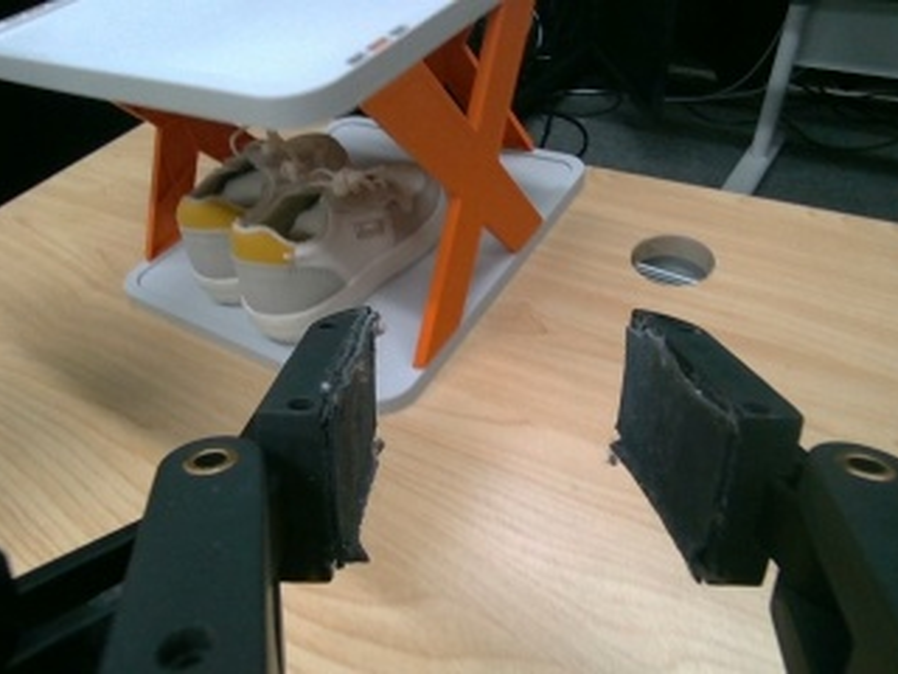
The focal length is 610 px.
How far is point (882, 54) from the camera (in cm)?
129.1
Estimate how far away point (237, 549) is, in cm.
5.6
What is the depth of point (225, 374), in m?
0.356
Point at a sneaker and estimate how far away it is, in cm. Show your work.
Location: (346, 231)
Endpoints: (306, 186), (369, 295)
Size in the image = √((369 − 306)² + (295 − 186)²) = 126 px
True size ≈ 7.2 cm
Distance = focal length × true size ÷ size in the image = 610 × 7.2 ÷ 126 = 34.9 cm
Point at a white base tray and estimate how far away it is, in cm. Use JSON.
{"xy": [548, 172], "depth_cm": 44.6}
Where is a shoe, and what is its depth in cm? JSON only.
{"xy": [270, 161], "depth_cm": 37.4}
